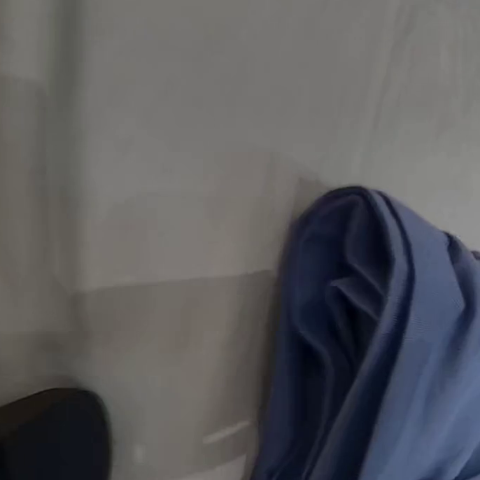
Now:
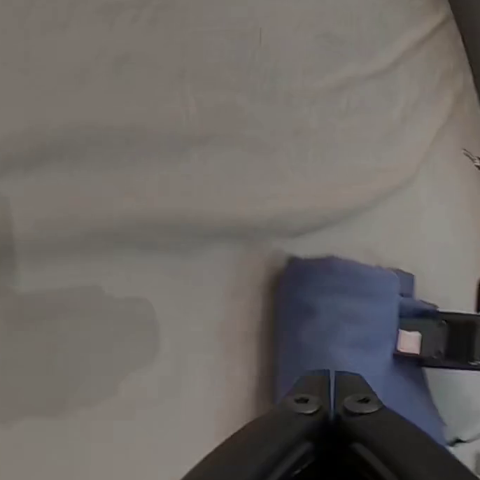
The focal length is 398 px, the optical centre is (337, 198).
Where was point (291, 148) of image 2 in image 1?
out of view
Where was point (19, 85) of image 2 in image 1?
out of view
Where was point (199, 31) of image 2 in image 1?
out of view
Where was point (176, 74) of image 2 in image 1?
out of view
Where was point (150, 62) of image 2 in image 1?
out of view
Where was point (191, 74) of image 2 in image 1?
out of view
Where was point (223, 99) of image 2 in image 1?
out of view
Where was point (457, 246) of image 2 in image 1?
out of view
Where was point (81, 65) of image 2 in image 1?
out of view
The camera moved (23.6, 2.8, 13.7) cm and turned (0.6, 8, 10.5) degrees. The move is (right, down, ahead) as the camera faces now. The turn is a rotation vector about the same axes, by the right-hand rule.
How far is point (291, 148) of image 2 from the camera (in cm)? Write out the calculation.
In image 1: out of view, so can't triangulate
Depth by eye ≈ 32.8 cm
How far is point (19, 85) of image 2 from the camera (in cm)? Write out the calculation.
In image 1: out of view, so can't triangulate
Depth by eye ≈ 15.8 cm
